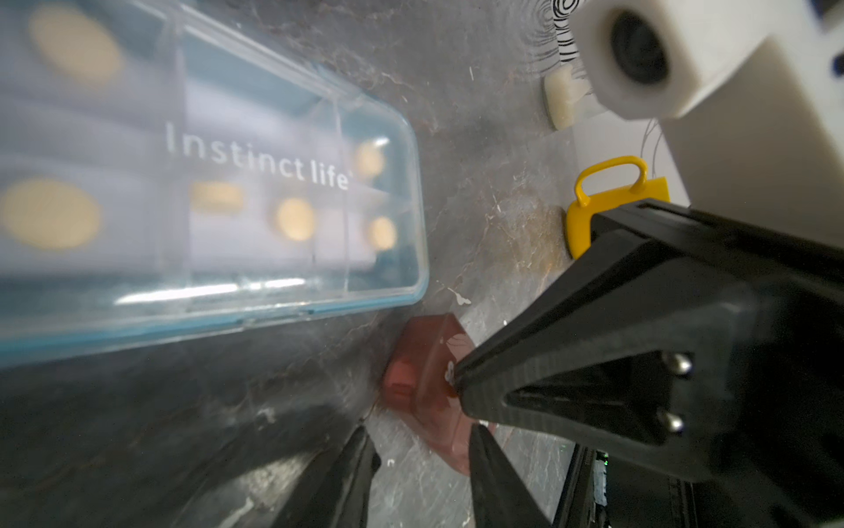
- TCP lateral offset to the yellow mug seen at (580, 220): Right: 18.4 cm.
- the yellow mug seen at (580, 220) axial distance ahead of gripper: 25.9 cm.
